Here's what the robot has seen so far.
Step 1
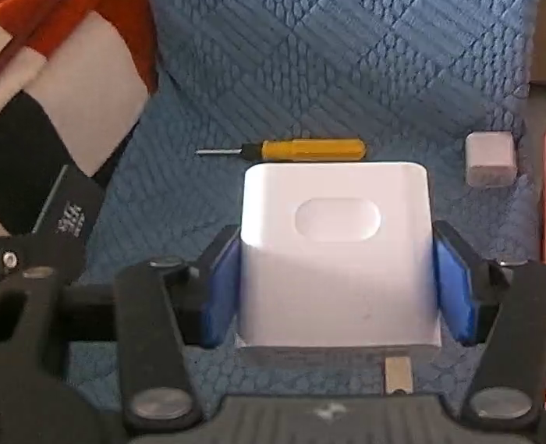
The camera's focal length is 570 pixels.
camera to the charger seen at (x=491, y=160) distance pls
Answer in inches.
18.4 inches
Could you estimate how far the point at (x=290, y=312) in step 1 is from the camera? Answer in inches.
4.7 inches
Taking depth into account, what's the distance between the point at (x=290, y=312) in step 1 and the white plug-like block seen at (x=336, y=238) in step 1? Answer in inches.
0.8 inches
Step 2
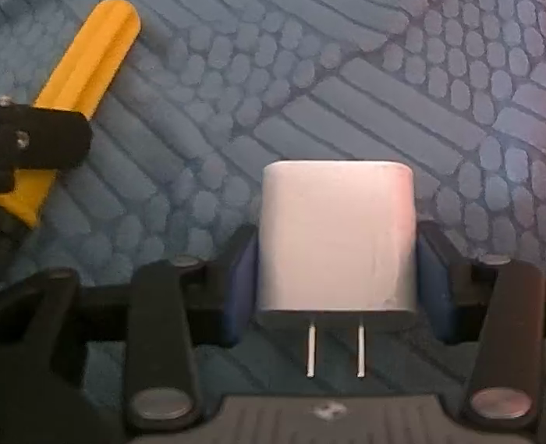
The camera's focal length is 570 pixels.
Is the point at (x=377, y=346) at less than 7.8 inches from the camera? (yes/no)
yes
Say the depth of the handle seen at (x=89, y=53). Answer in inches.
8.1 inches
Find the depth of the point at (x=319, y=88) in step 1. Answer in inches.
20.5 inches
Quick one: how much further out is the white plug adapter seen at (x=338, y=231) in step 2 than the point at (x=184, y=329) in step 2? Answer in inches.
1.8 inches
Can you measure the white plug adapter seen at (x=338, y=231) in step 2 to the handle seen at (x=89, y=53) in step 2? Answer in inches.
5.2 inches
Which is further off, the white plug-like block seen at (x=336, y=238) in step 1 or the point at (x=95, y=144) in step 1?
the point at (x=95, y=144) in step 1
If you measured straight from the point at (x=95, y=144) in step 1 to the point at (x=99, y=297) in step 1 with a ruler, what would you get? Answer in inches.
17.8 inches
